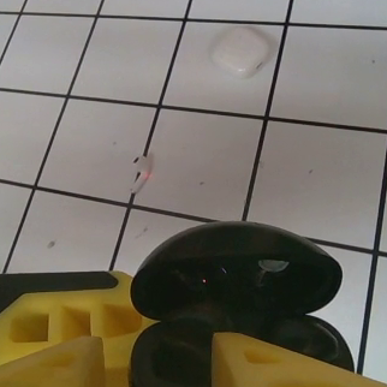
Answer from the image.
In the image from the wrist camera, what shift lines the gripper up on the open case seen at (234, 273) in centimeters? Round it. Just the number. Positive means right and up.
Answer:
(2, 1)
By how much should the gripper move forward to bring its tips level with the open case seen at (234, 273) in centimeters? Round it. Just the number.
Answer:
2
